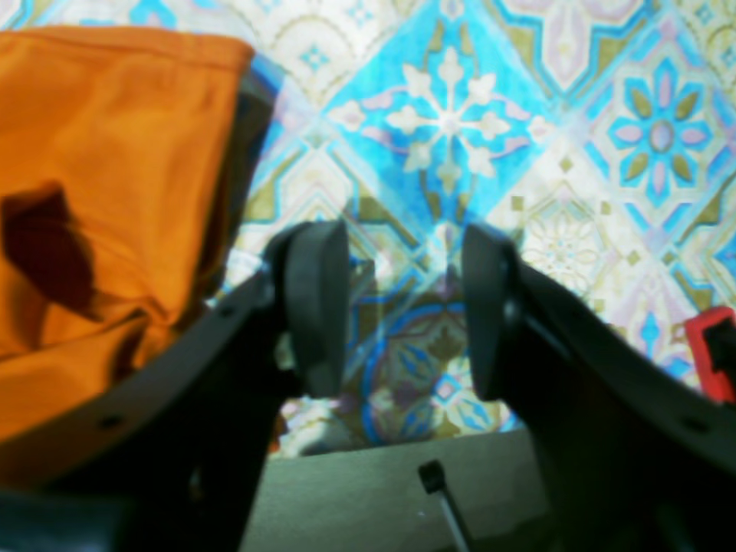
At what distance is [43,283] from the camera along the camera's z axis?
0.17m

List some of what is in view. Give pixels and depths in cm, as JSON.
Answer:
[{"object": "patterned tablecloth", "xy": [559, 154], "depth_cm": 21.0}]

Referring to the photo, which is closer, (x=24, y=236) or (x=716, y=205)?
(x=24, y=236)

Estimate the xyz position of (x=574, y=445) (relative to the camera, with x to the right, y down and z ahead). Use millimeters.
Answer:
(36, 29, 71)

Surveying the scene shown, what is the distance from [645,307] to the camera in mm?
229

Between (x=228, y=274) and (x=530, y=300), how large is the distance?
0.14 metres

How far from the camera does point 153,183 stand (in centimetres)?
14.8

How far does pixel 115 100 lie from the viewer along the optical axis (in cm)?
15.2

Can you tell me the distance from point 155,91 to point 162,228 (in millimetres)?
47

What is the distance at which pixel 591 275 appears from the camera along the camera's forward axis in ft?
0.72

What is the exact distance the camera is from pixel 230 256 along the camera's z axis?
186 millimetres

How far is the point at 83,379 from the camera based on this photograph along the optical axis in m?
0.15

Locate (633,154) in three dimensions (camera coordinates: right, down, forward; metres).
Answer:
(0.145, -0.066, 0.219)

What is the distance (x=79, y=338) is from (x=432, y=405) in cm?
15.1

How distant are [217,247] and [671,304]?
9.70 inches

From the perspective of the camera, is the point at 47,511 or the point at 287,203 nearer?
the point at 47,511

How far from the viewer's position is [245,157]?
0.600 ft

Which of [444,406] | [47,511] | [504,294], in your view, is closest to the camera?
[47,511]
